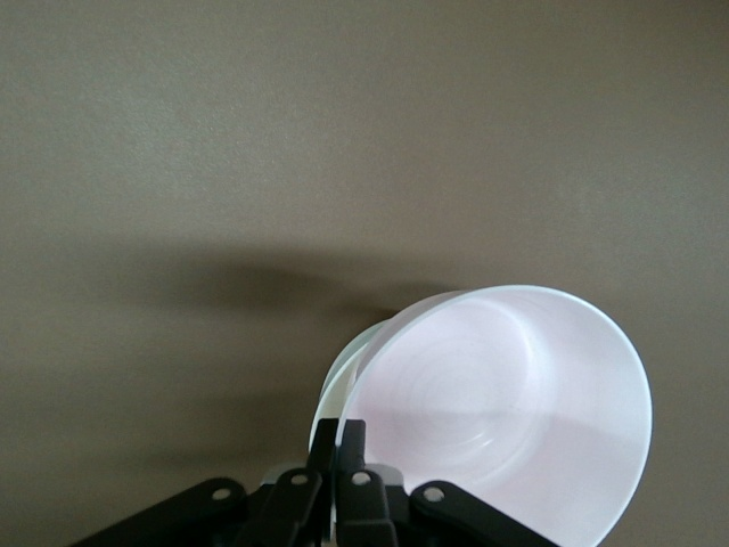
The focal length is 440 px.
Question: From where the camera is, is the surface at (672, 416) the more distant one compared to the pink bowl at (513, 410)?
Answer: yes

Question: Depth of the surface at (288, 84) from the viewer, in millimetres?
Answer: That's 209 mm.

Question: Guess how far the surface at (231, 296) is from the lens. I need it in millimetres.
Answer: Estimated at 218 mm.

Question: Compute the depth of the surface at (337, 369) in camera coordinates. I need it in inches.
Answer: It's 8.9 in away.

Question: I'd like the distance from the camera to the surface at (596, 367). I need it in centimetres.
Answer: It's 17.6 cm away.

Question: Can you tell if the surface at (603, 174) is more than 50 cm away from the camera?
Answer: no

